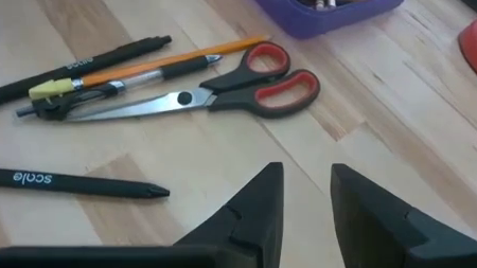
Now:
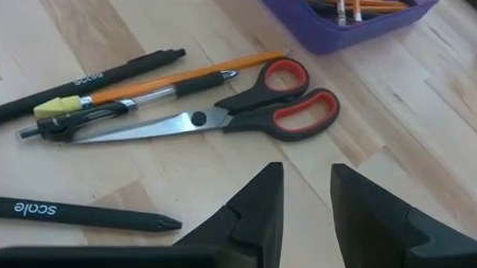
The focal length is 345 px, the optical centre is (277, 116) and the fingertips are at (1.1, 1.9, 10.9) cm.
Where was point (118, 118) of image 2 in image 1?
[108, 98]
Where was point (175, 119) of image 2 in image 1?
[162, 99]
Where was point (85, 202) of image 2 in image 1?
[79, 173]
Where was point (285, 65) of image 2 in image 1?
[267, 49]
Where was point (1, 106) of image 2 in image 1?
out of view
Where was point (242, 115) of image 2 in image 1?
[225, 95]
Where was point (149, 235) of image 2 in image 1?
[140, 202]
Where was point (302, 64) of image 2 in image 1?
[283, 47]
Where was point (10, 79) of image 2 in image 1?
[5, 66]
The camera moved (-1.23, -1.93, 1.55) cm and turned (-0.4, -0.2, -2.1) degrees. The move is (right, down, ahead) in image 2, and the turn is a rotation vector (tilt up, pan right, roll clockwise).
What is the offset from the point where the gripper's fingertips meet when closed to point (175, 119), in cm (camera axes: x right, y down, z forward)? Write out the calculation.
Match in image 1: (162, 99)
Lens distortion: small
With the camera's turn undone = (162, 99) rotated by (0.4, 0.2, 2.1) degrees = (164, 92)
Disparity in y = 92 − 119 = -27 px
Pixels from centre = 92 − 116 = -24 px
Depth = (focal length × move down − pixels from centre × move ahead) ÷ disparity = (345 × (-1.93) − (-24) × 1.55) ÷ (-27) = (-665.85 − (-37.2)) ÷ (-27) = -628.65 ÷ (-27) = 23.3 cm
Right of the camera = (x − centre x) × depth ÷ focal length = (175 − 277) × 23.3 ÷ 345 = -6.9 cm
Down from the camera = (y − centre y) × depth ÷ focal length = (119 − 116) × 23.3 ÷ 345 = 0.2 cm
From the fingertips = (right, down, depth) − fingertips = (-6.9, 0.2, 23.3) − (1.1, 1.9, 10.9) = (-8.0, -1.7, 12.4) cm
Would closing now pinch that exact spot? no
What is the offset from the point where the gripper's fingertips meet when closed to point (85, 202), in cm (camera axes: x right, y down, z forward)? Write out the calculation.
Match in image 1: (79, 173)
Lens distortion: small
With the camera's turn undone = (79, 173) rotated by (0.4, 0.2, 2.1) degrees = (79, 163)
Disparity in y = 163 − 202 = -39 px
Pixels from centre = 163 − 116 = 47 px
Depth = (focal length × move down − pixels from centre × move ahead) ÷ disparity = (345 × (-1.93) − 47 × 1.55) ÷ (-39) = (-665.85 − 72.85) ÷ (-39) = -738.7 ÷ (-39) = 18.9 cm
Right of the camera = (x − centre x) × depth ÷ focal length = (85 − 277) × 18.9 ÷ 345 = -10.5 cm
Down from the camera = (y − centre y) × depth ÷ focal length = (202 − 116) × 18.9 ÷ 345 = 4.7 cm
From the fingertips = (right, down, depth) − fingertips = (-10.5, 4.7, 18.9) − (1.1, 1.9, 10.9) = (-11.6, 2.8, 8.0) cm
Would closing now pinch that exact spot? no
